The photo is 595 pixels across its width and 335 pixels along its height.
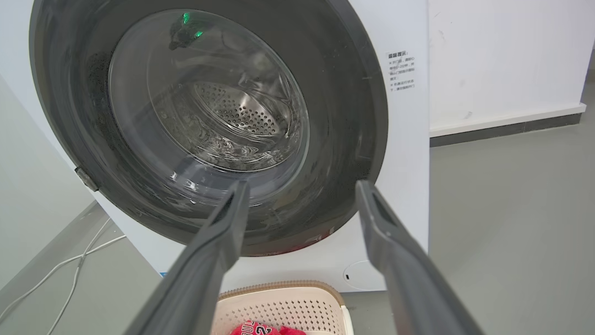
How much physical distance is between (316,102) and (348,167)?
0.315 ft

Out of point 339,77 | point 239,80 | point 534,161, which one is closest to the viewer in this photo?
point 339,77

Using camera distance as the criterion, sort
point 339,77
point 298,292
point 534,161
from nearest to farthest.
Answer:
point 339,77, point 298,292, point 534,161

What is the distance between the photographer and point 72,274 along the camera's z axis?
99.7 centimetres

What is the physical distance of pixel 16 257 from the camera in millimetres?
1024

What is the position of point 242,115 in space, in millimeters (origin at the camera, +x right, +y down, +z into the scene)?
(-89, -83, 440)

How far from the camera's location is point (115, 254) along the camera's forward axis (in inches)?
40.38

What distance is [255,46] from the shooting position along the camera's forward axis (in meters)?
0.34

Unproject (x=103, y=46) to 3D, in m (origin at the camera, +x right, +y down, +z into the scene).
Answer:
(-0.251, -0.156, 0.346)

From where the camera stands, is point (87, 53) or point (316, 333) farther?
point (316, 333)

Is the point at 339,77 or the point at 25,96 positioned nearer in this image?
the point at 339,77

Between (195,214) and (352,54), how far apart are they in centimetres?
36.6

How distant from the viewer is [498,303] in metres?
0.52

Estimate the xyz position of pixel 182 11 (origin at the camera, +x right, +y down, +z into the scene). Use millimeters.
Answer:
(-133, -180, 314)

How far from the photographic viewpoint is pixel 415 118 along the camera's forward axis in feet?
1.17

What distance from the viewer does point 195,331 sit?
6.5 centimetres

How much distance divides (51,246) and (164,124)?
3.865ft

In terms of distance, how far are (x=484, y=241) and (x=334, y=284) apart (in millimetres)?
385

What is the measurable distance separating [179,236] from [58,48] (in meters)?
0.34

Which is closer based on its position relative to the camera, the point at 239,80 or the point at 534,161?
the point at 239,80

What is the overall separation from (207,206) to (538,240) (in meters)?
0.73

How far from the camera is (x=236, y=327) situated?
0.58 metres

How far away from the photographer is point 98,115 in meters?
0.41
